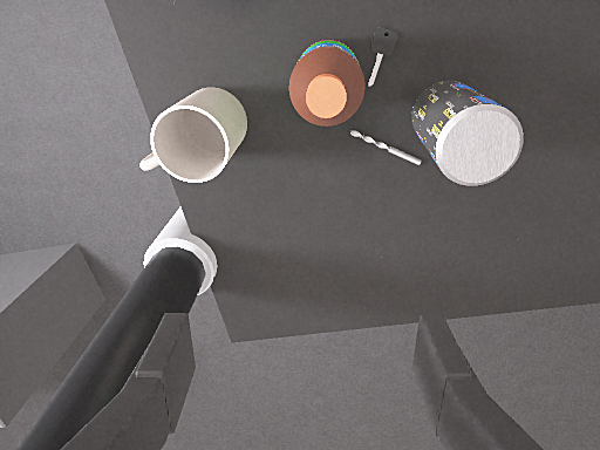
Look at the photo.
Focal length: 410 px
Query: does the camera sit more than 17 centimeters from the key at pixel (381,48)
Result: yes
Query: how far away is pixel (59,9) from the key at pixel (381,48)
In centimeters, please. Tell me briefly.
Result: Just about 101.3 centimeters.
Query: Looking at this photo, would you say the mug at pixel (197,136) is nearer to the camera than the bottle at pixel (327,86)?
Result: no
